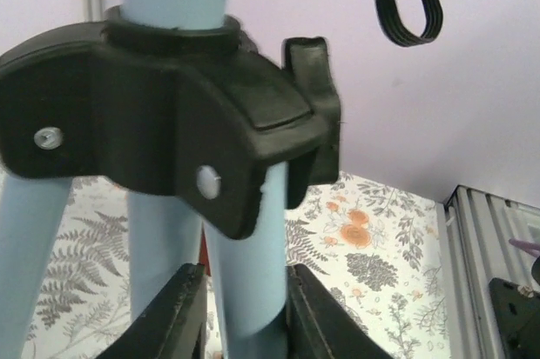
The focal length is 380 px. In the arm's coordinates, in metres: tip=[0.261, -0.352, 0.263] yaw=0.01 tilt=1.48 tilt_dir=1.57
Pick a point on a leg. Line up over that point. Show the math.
Leg: at (247, 261)
Where the gripper would land: (244, 285)
Error right in the image ≈ -0.001 m
Error up in the image ≈ -0.005 m (measured parallel to the ground, though from here the point appears above the landing spot)
Image right, in the arm's axes = (cos(yaw), sin(yaw)) = (cos(0.01), sin(0.01)) = (1.000, 0.010)
Image up, in the arm's axes = (-sin(yaw), cos(yaw)) = (-0.010, 1.000)
Move = error right × image right + error up × image up = -0.001 × (1.000, 0.010) + (-0.005) × (-0.010, 1.000) = (-0.001, -0.005) m
Goal = tip + move = (0.261, -0.352) + (-0.001, -0.005) = (0.260, -0.357) m
Length of the move = √((-0.001)² + (-0.005)²) = 0.005 m
Already lined up (within 0.02 m)? 0.005 < 0.02, so yes
